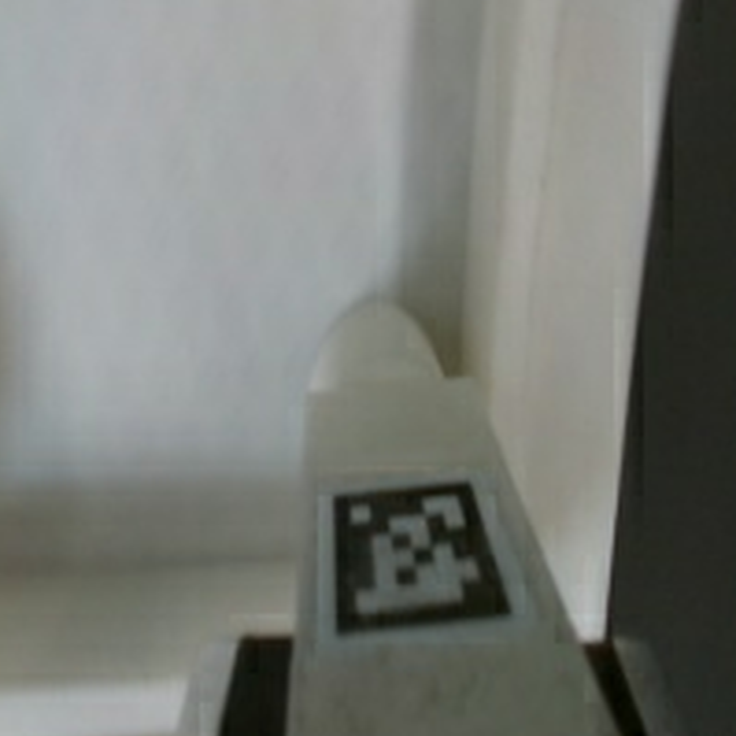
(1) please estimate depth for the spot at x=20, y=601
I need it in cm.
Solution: 12.7 centimeters
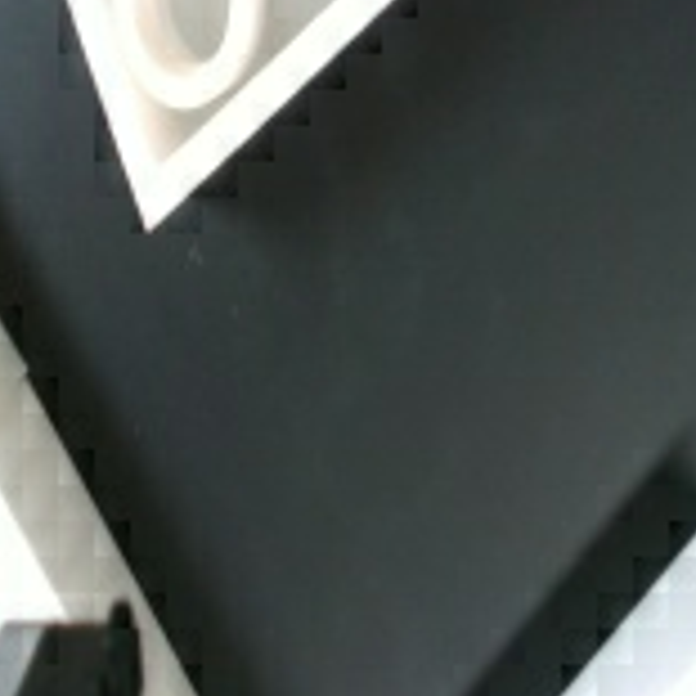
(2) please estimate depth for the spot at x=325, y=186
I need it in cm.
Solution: 21.0 centimeters
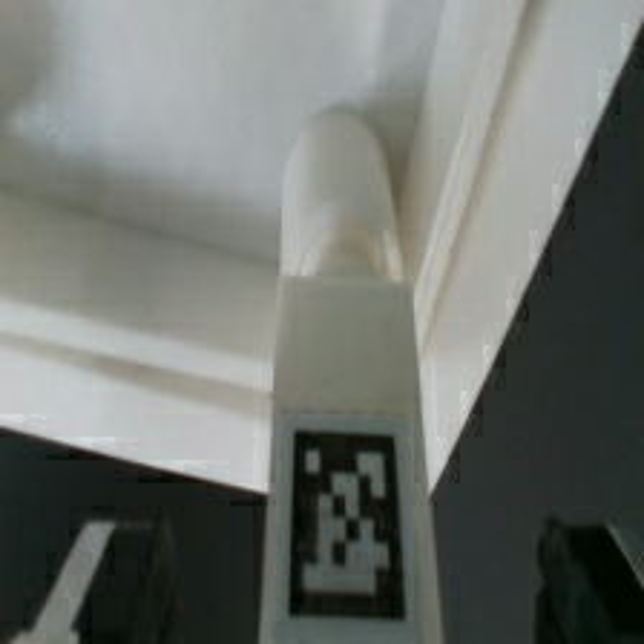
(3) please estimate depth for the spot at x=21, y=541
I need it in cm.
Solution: 20.7 centimeters
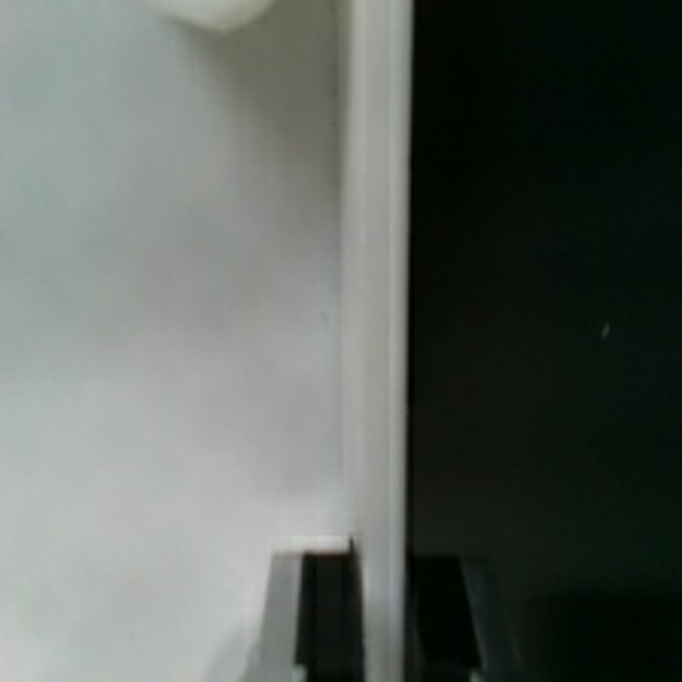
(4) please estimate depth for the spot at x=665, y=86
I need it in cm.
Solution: 11.5 centimeters
